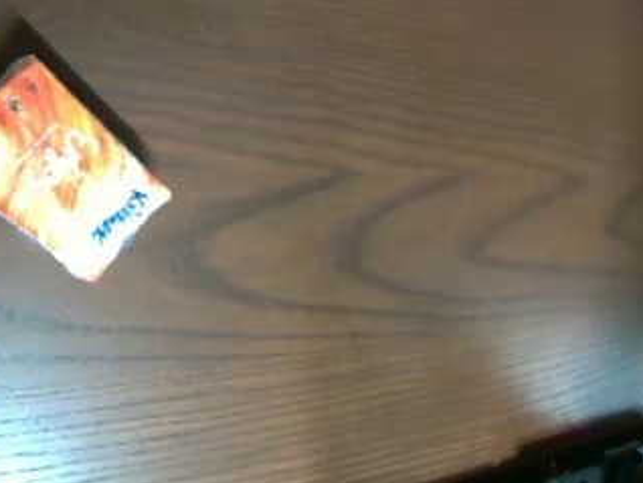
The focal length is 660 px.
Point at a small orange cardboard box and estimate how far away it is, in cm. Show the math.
Position in the image: (47, 164)
Edge pixels: (8, 219), (100, 123)
Size in pixels = sqrt((100 - 8)^2 + (219 - 123)^2) = 133 px
True size: about 4.8 cm
Depth = focal length * true size / size in pixels = 660 * 4.8 / 133 = 23.8 cm
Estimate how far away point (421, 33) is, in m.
0.359
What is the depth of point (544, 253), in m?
0.448
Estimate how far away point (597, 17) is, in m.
0.434
